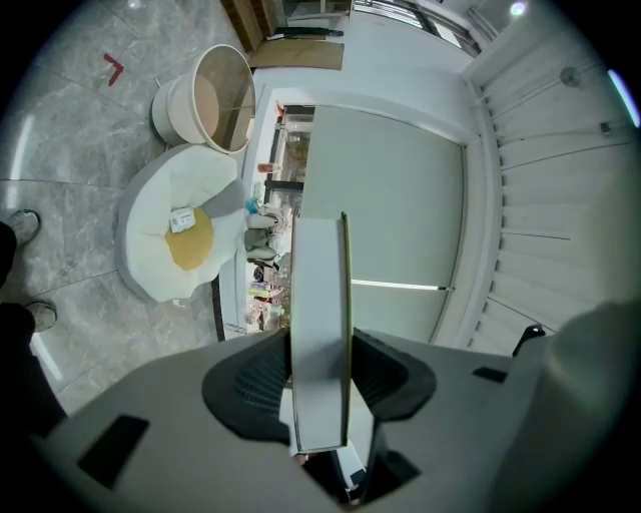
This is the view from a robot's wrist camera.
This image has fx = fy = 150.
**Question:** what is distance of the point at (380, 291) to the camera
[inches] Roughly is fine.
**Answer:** Around 57 inches.

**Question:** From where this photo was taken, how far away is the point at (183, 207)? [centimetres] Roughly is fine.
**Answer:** It's 63 centimetres away.

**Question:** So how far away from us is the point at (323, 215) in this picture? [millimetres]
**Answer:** Looks like 1312 millimetres.

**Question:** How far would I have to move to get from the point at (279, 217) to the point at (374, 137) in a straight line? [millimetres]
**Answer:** ~1150 millimetres

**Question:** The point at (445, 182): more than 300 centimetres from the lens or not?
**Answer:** no

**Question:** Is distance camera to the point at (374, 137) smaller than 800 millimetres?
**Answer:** no

